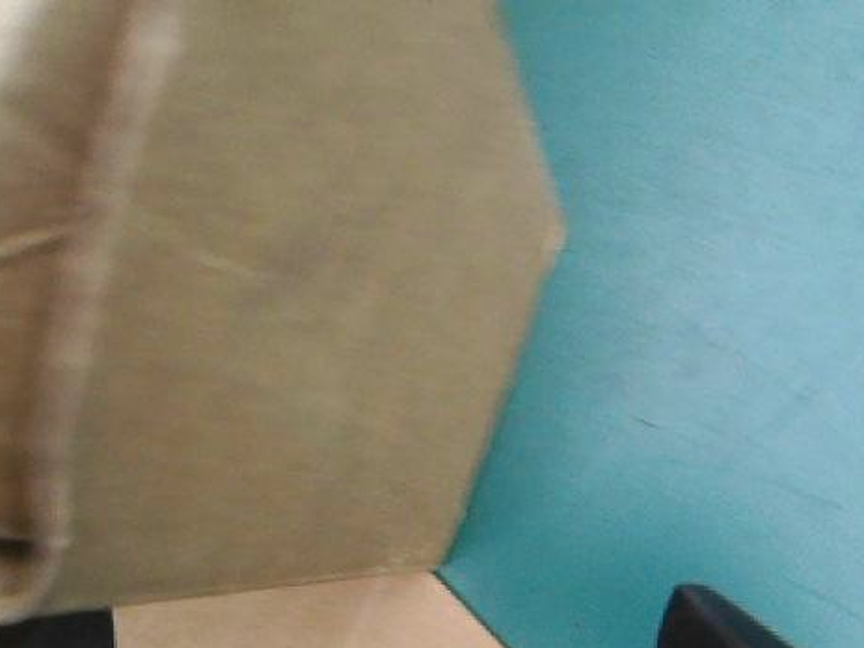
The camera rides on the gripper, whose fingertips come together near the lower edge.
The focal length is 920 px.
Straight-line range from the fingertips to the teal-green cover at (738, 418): 15 cm.
